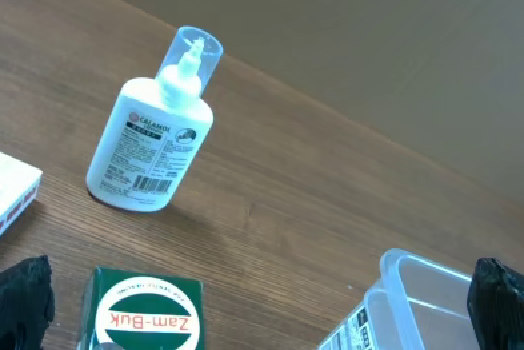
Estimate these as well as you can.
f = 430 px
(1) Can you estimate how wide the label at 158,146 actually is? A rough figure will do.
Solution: 48 mm
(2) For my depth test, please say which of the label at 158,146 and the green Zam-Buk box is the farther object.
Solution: the label
